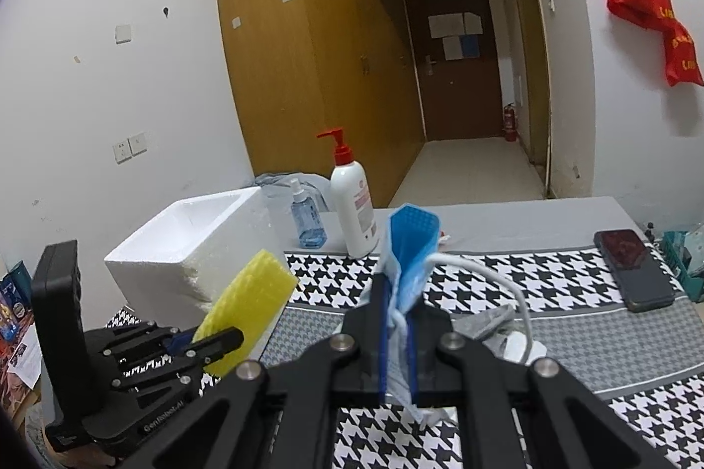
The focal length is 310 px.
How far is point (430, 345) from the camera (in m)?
0.081
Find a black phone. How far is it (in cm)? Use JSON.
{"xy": [644, 285], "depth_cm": 27.2}
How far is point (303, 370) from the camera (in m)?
0.067
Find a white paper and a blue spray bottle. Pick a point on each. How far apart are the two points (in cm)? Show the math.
White paper: at (443, 25), depth ≈ 326.0 cm
Blue spray bottle: at (305, 211), depth ≈ 50.5 cm
Offset across the image ≈ 232.3 cm
Depth offset = 326.0 − 50.5 = 275.5 cm
Total distance = √(offset across the image² + depth offset²) = √(232.3² + 275.5²) = 360.4 cm
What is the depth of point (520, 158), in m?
2.922
